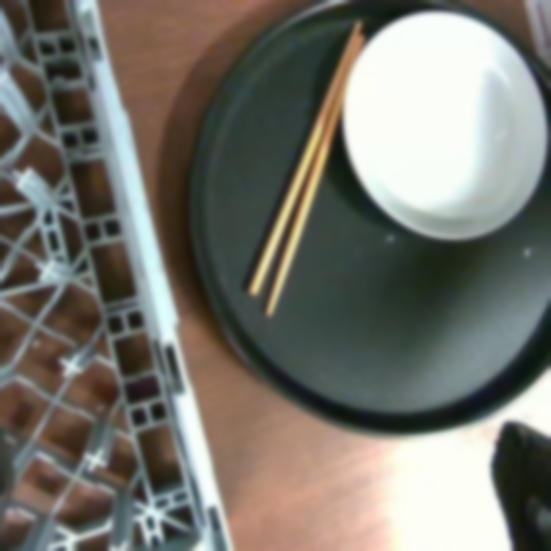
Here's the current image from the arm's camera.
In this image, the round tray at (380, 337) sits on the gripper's right.
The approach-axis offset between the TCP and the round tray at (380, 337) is 27.1 centimeters.
